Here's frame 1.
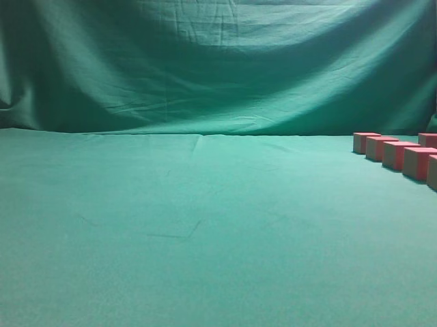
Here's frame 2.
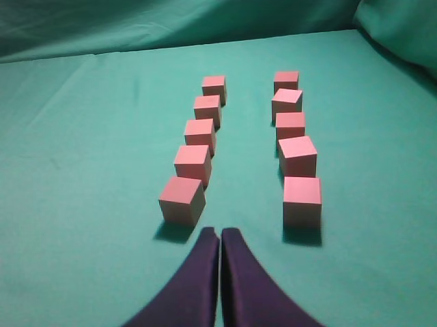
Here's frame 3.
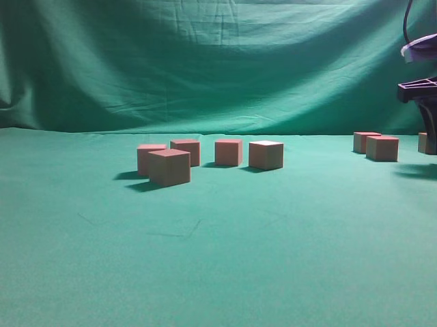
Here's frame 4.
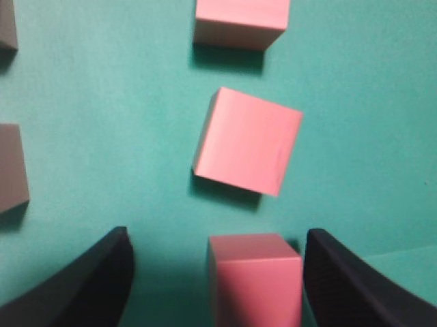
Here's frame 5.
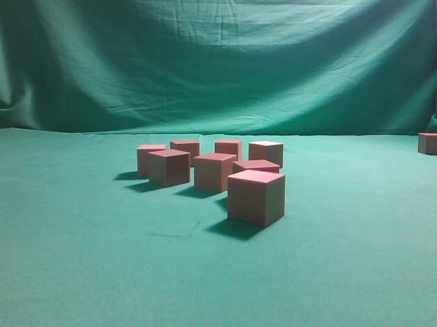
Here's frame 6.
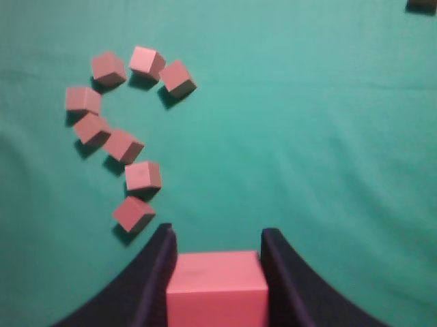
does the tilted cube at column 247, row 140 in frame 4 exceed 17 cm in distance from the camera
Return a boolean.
false
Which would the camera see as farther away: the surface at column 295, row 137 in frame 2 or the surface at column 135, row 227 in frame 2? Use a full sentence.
As for the surface at column 295, row 137 in frame 2 and the surface at column 135, row 227 in frame 2, the farther away is the surface at column 295, row 137 in frame 2.
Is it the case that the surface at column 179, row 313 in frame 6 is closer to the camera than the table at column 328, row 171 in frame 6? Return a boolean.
true
